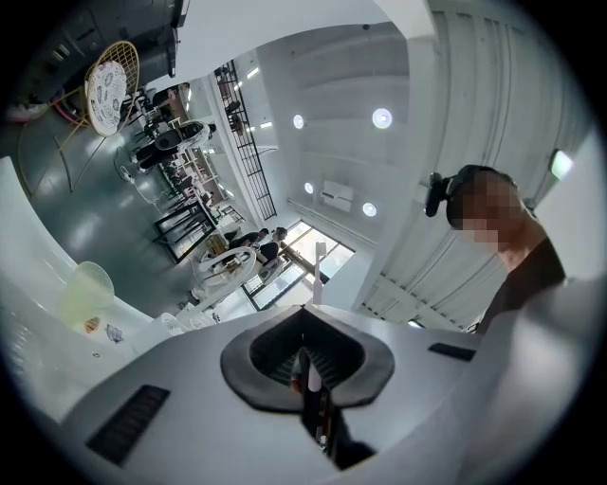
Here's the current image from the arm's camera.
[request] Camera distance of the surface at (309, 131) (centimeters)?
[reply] The camera is 530.9 centimeters from the surface at (309, 131).
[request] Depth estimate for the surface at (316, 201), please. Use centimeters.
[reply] Around 705.4 centimeters.
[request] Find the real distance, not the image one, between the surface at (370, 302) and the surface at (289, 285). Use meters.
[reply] About 2.945 meters, straight-line.
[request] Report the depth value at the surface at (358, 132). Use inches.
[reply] Around 158.1 inches.
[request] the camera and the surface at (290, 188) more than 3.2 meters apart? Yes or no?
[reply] yes
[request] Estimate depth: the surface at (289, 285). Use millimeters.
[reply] Maybe 5343 millimeters.
